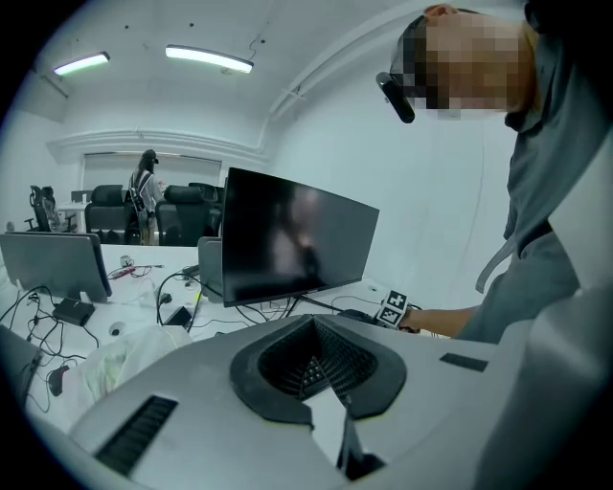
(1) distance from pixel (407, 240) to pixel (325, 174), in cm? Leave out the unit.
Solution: 110.9
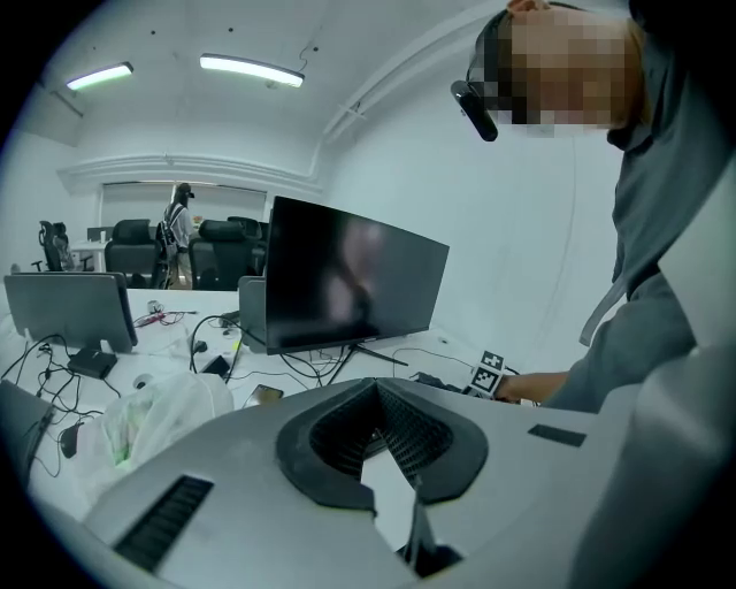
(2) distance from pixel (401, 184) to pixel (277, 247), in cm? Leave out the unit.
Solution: 145.9
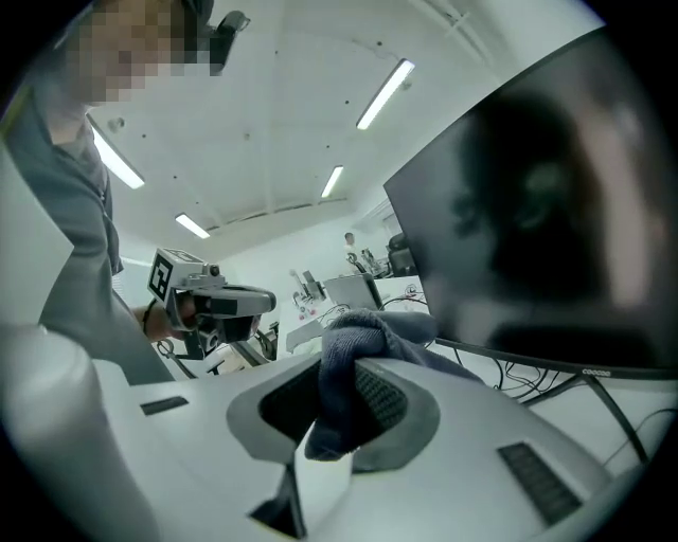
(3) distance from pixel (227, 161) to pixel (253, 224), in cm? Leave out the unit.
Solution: 211.1
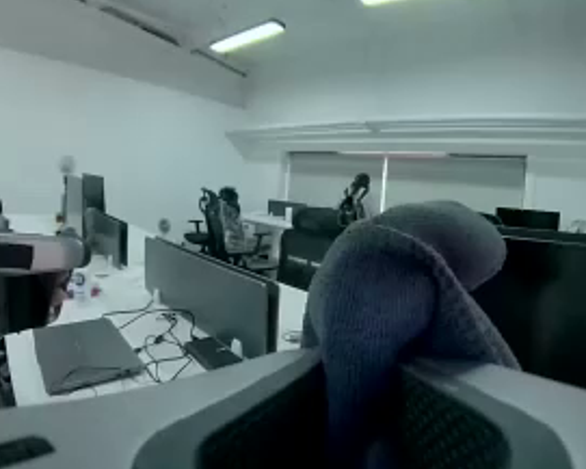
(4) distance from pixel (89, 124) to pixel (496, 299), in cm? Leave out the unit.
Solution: 442.8
